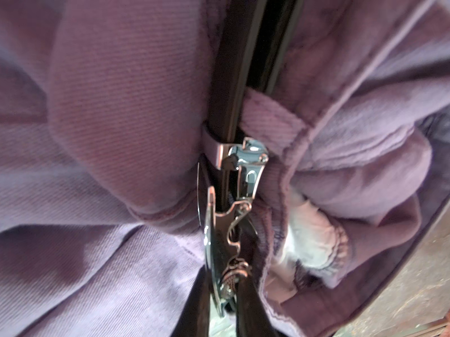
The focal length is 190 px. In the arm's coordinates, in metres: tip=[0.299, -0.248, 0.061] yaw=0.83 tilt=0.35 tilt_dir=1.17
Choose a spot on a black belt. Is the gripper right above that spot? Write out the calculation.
Black belt: at (222, 173)
Going straight down, the gripper lands at: (223, 273)
Error right in the image ≈ 0.000 m
Error up in the image ≈ 0.050 m
Image right, in the arm's axes = (cos(yaw), sin(yaw)) = (cos(0.83), sin(0.83)) = (0.675, 0.738)
Image up, in the arm's axes = (-sin(yaw), cos(yaw)) = (-0.738, 0.675)
Move = error right × image right + error up × image up = 0.000 × (0.675, 0.738) + 0.050 × (-0.738, 0.675) = (-0.037, 0.034) m
Goal = tip + move = (0.299, -0.248) + (-0.037, 0.034) = (0.262, -0.214) m
Length of the move = √((-0.037)² + 0.034²) = 0.050 m
Lined up (within 0.02 m)? 0.050 ≥ 0.02, so no
